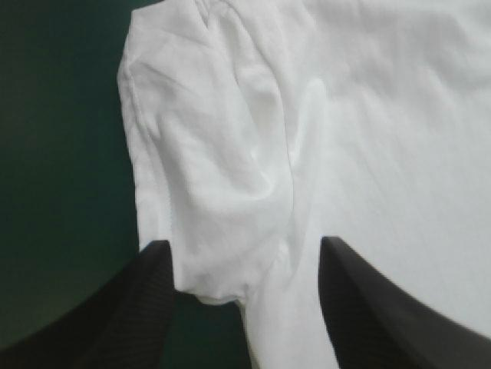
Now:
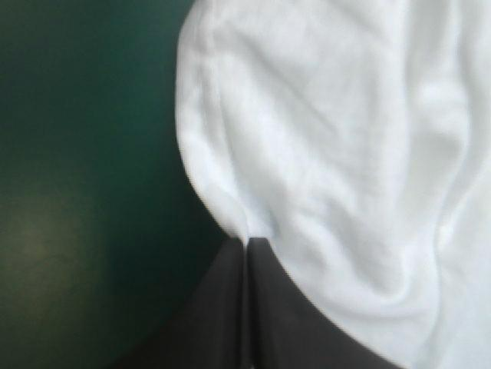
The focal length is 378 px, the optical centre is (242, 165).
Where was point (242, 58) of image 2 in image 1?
[145, 73]
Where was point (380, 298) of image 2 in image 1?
[254, 199]
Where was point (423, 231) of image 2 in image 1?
[278, 155]
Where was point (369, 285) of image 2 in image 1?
[245, 191]
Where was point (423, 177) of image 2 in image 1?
[272, 123]
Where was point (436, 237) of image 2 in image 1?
[289, 158]
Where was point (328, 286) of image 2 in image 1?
[217, 195]
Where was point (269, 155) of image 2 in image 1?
[168, 123]
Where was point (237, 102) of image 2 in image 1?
[145, 97]
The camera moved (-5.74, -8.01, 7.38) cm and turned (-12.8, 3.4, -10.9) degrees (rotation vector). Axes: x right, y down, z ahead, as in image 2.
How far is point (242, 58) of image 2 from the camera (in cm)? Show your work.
In image 1: (145, 73)
Lens distortion: small
Without the rotation = (145, 73) rotated by (12.8, -3.4, 10.9) degrees = (141, -47)
Disparity in y = -47 - 58 = -105 px
Pixels from centre = -47 - 165 = -212 px
Depth = (focal length * move down - pixels from centre * move ahead) / disparity = (378 * (-8.01) - (-212) * 7.38) / (-105) = (-3027.78 - (-1564.56)) / (-105) = -1463.22 / (-105) = 13.9 cm
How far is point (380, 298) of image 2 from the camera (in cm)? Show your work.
In image 1: (254, 199)
Lens distortion: small
Without the rotation = (254, 199) rotated by (12.8, -3.4, 10.9) degrees = (233, 114)
Disparity in y = 114 - 298 = -184 px
Pixels from centre = 114 - 165 = -51 px
Depth = (focal length * move down - pixels from centre * move ahead) / disparity = (378 * (-8.01) - (-51) * 7.38) / (-184) = (-3027.78 - (-376.38)) / (-184) = -2651.4 / (-184) = 14.4 cm
